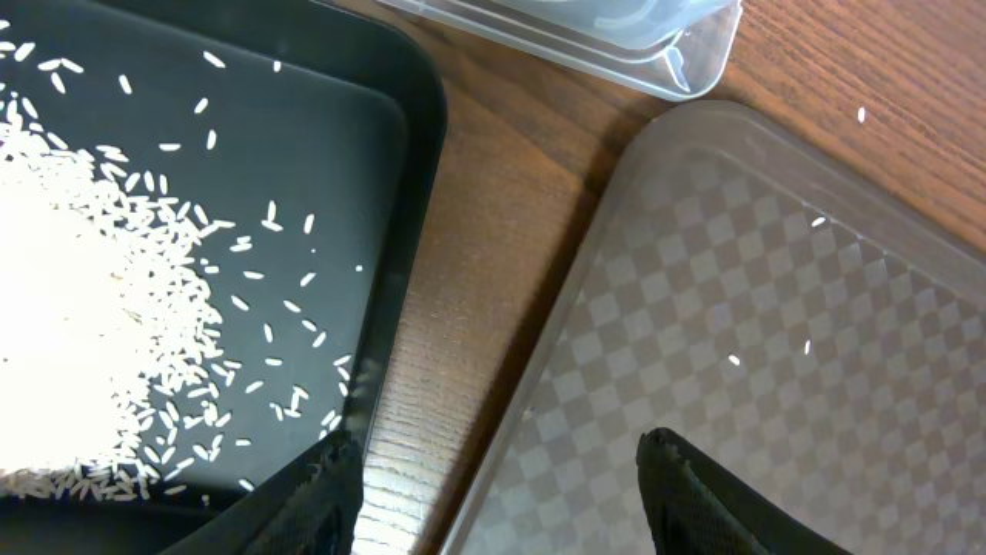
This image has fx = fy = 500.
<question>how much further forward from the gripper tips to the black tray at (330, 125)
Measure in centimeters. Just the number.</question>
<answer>11.4</answer>
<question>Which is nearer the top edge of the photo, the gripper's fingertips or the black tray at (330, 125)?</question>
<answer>the black tray at (330, 125)</answer>
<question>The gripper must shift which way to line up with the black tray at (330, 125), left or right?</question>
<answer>left</answer>
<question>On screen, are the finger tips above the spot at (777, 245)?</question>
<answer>no</answer>
